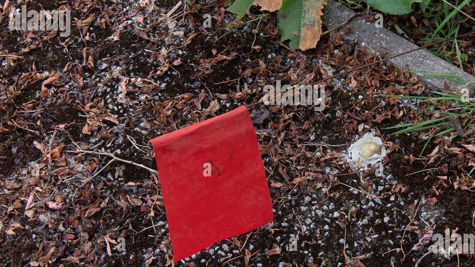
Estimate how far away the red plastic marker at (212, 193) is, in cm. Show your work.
Edges: (197, 122), (227, 239)
Physical span across the view ≈ 12.3 cm
Span in the image = √((227 - 197)² + (239 - 122)²) = 121 px
Focal length ≈ 760 px
Depth = focal length × physical span / span in the image = 760 × 12.3 / 121 = 77.3 cm
